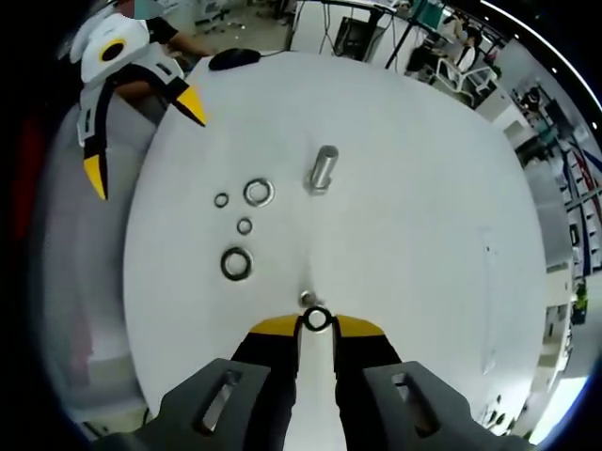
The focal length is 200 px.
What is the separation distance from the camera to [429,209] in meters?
0.259

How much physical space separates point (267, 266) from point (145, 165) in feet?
0.777

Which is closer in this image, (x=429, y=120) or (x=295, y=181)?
(x=295, y=181)

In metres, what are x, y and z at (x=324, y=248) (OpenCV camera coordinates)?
(0.017, 0.021, 0.218)

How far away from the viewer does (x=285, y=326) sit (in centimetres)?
8.8

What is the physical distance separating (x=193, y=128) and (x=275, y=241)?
215 mm

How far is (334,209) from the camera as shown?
232 millimetres

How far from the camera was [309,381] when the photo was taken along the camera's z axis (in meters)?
0.174

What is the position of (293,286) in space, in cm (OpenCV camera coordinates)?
(-1.6, 5.9, 20.2)

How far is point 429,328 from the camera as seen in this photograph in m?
0.210

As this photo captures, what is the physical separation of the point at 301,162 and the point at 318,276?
0.465 ft

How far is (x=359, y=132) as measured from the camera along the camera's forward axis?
27.6 centimetres

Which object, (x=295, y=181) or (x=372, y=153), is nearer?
(x=295, y=181)

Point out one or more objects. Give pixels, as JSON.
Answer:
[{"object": "small washer", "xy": [317, 319]}]

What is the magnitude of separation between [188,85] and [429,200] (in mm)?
349

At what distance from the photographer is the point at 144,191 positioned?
200 mm

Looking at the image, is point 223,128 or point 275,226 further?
point 223,128

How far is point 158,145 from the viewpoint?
0.725 feet
